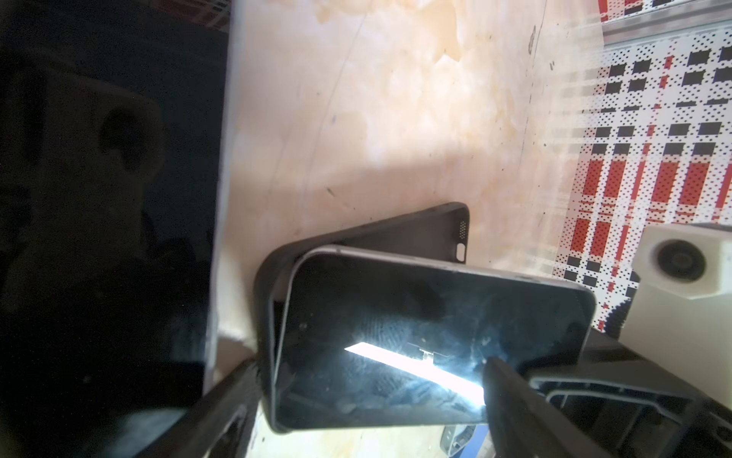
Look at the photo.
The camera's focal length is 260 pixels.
What's the depth of the table at (404, 122) in this frame?
A: 6.7 cm
B: 13.0 cm
B
Say the depth of the dark screen at (396, 316).
A: 10.2 cm
B: 5.0 cm
A
Looking at this photo, would you say point (318, 63) is nearer to the camera than point (639, 108)?
A: No
B: Yes
B
Which one's nearer, point (635, 353) or point (617, 383)?
A: point (617, 383)
B: point (635, 353)
A
For this image, determine the depth of point (152, 137).
A: 2.7 cm
B: 24.6 cm
C: 11.8 cm
D: 5.6 cm
D
Depth reading at point (290, 184)?
A: 9.3 cm
B: 13.2 cm
C: 18.7 cm
A
